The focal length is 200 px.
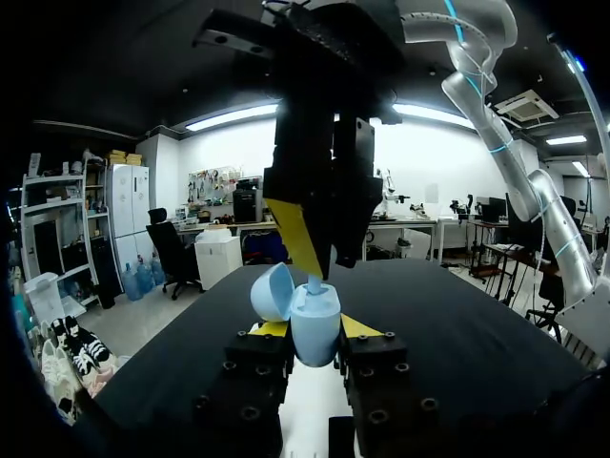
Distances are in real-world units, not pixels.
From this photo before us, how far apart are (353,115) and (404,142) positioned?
3471 millimetres

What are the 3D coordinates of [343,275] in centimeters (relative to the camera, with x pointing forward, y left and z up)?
(56.6, -7.0, -10.0)

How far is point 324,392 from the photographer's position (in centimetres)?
17.5

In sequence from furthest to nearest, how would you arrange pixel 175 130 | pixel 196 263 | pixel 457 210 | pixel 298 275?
pixel 175 130
pixel 457 210
pixel 196 263
pixel 298 275

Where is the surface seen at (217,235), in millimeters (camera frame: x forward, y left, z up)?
(2061, 1136, 58)

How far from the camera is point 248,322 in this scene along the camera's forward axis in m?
0.332

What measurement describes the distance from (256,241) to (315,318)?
285.4 centimetres

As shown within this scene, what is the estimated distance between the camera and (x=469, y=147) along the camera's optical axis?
9.029 ft

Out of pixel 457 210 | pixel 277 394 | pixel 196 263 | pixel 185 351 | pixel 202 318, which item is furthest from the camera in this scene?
pixel 457 210

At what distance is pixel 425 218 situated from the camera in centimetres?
224.3

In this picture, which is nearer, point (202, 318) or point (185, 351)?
point (185, 351)

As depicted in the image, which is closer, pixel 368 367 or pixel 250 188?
pixel 368 367

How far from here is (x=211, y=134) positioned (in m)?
2.951

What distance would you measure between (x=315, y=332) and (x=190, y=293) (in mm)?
2672

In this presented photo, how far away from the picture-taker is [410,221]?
2189mm

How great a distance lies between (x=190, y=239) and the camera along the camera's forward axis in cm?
304.2

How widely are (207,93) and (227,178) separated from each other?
5.273 feet

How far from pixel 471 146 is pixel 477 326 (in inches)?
163.48

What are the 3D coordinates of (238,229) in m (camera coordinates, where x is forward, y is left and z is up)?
(2.650, 1.117, 0.152)

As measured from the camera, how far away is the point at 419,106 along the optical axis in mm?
2299

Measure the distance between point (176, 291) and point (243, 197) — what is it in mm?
1550

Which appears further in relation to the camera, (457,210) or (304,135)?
(457,210)

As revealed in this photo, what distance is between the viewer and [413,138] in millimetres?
2830
